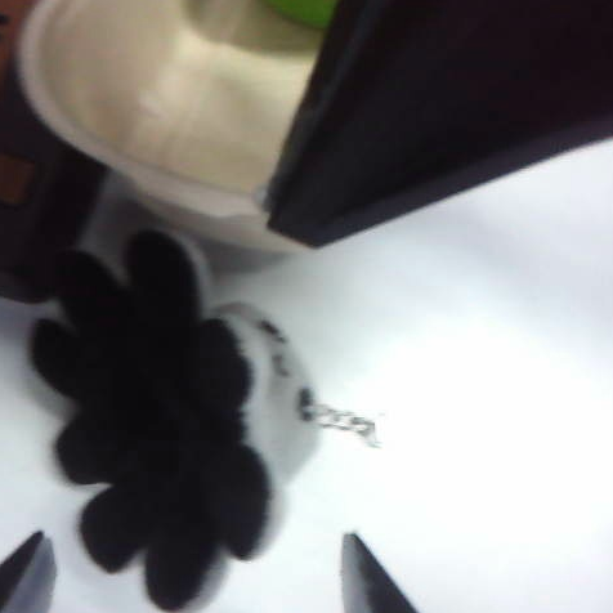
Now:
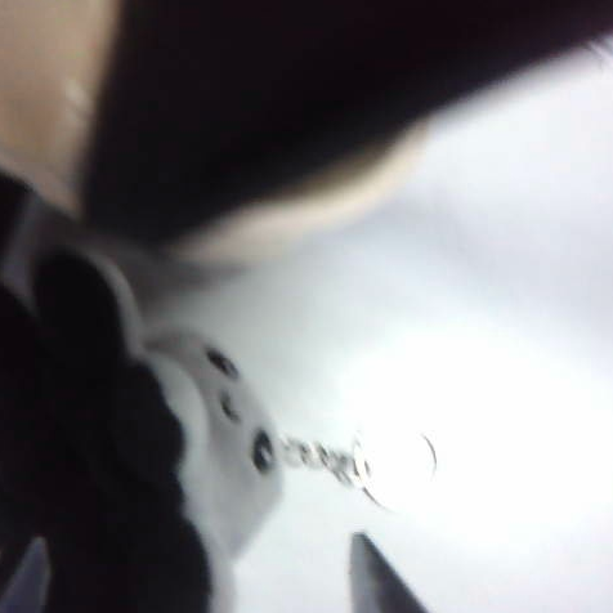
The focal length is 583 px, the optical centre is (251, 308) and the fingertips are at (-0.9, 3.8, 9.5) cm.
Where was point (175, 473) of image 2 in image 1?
[242, 407]
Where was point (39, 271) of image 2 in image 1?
[129, 243]
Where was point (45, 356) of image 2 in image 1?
[131, 314]
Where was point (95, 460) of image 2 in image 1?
[173, 398]
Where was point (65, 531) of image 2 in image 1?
[137, 458]
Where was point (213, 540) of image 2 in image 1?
[271, 461]
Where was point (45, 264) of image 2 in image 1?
[137, 238]
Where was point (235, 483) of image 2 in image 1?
[285, 426]
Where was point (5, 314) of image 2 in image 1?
[98, 280]
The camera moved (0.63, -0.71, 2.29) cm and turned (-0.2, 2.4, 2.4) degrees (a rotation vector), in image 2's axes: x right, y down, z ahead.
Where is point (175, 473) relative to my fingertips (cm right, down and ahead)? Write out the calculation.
In image 1: (242, 407)
Lens distortion: small
Corrected for the turn = (242, 407) rotated by (0.2, -2.4, -2.4) degrees = (222, 406)
Disparity in y = 406 - 473 = -67 px
Pixels from centre = 406 - 308 = 98 px
Depth = (focal length · move down - pixels from centre · move ahead) / disparity = (583 · (-0.71) - 98 · 2.29) / (-67) = (-413.93 - 224.42) / (-67) = -638.35 / (-67) = 9.5 cm
Right of the camera = (x - centre x) · depth / focal length = (175 - 251) · 9.5 / 583 = -1.2 cm
Down from the camera = (y - centre y) · depth / focal length = (473 - 308) · 9.5 / 583 = 2.7 cm
Offset = (right, down, depth) - fingertips = (-1.2, 2.7, 9.5) - (-0.9, 3.8, 9.5) = (-0.3, -1.1, 0.0) cm
If I closed now, would that point be between the fingertips? maybe
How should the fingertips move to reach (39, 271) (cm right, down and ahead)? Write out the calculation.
In image 1: (129, 243)
Lens distortion: small
Corrected for the turn = (129, 243) rotated by (0.2, -2.4, -2.4) degrees = (101, 246)
Disparity in x = 101 - 39 = 62 px
Pixels from centre = 101 - 251 = -150 px
Depth = (focal length · move right - pixels from centre · move ahead) / disparity = (583 · 0.63 - (-150) · 2.29) / 62 = (367.29 - (-343.5)) / 62 = 710.79 / 62 = 11.5 cm
Right of the camera = (x - centre x) · depth / focal length = (39 - 251) · 11.5 / 583 = -4.2 cm
Down from the camera = (y - centre y) · depth / focal length = (271 - 308) · 11.5 / 583 = -0.7 cm
Offset = (right, down, depth) - fingertips = (-4.2, -0.7, 11.5) - (-0.9, 3.8, 9.5) = (-3.3, -4.5, 2.0) cm
If I closed now, would that point be between the fingertips? no
